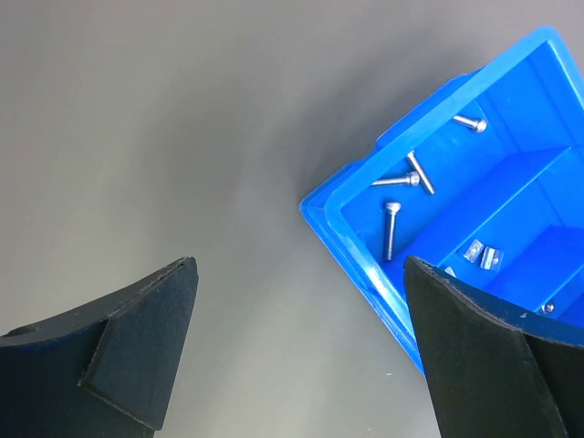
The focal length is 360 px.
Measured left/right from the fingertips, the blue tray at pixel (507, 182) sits 6.4 inches right.
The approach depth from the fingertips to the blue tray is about 4.8 inches.
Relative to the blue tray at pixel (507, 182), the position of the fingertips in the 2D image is lower.
